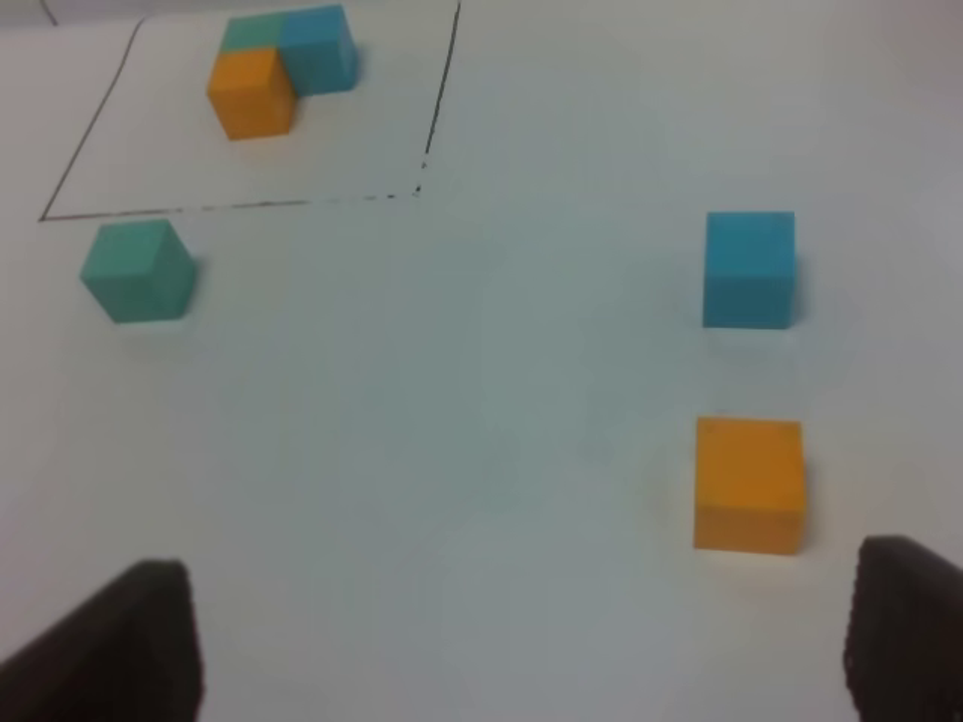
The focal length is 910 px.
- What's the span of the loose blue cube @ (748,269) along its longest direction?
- Roughly 0.055 meters at its longest.
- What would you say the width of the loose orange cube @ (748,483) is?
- Just about 0.040 meters.
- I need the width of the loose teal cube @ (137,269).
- Looks like 0.060 meters.
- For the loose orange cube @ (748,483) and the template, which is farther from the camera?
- The template is the more distant one.
